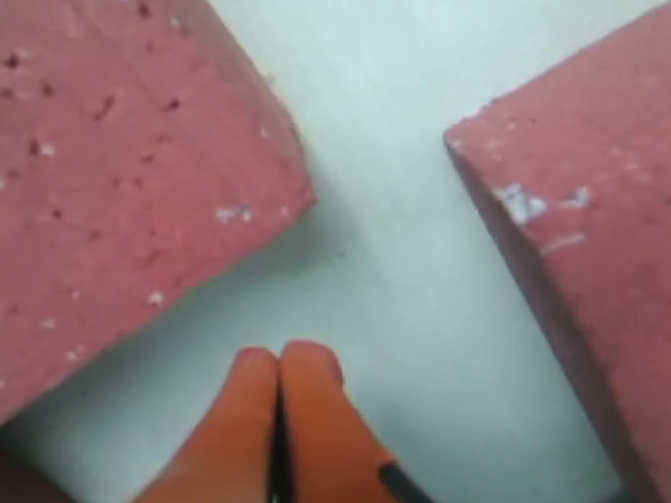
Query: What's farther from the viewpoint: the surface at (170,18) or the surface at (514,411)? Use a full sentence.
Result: Out of the surface at (170,18) and the surface at (514,411), the one further from the camera is the surface at (514,411).
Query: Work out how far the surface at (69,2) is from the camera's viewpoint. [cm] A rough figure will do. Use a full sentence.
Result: The surface at (69,2) is at a depth of 9 cm.
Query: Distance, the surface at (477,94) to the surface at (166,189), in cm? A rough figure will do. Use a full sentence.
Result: The Euclidean distance from the surface at (477,94) to the surface at (166,189) measures 7 cm.
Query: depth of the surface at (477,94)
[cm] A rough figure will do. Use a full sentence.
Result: From the viewpoint of this photo, the surface at (477,94) is 15 cm away.
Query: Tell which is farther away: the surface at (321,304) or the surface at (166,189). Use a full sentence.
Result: From the camera's viewpoint, the farther of the surface at (321,304) and the surface at (166,189) is the surface at (321,304).
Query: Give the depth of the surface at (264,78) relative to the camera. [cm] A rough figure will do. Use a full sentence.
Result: From the lens, the surface at (264,78) is about 14 cm away.
